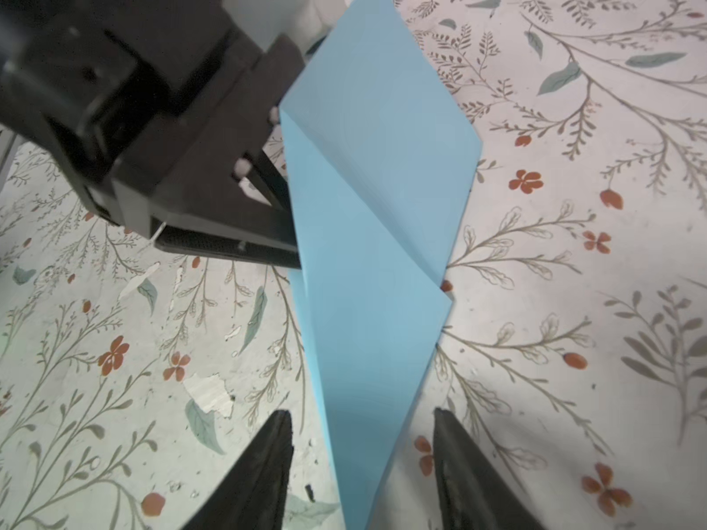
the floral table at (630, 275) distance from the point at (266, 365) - 0.168 meters.
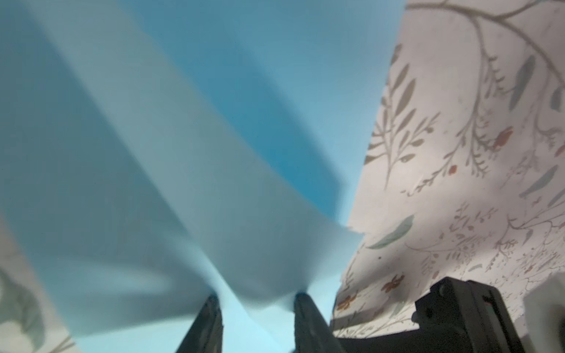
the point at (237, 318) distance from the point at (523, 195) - 0.199 meters.
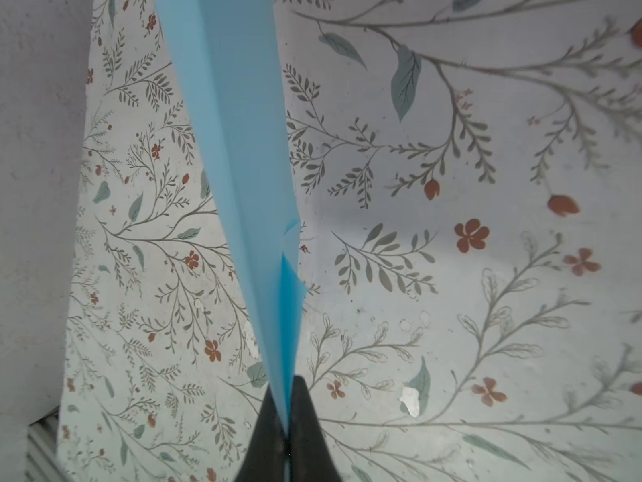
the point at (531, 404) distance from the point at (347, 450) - 0.110 meters.
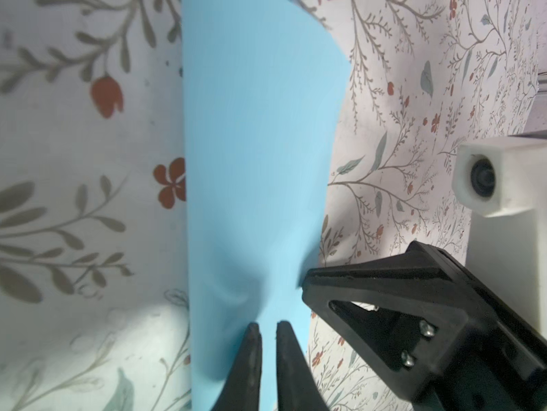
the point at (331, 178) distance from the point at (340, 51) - 0.063 meters.
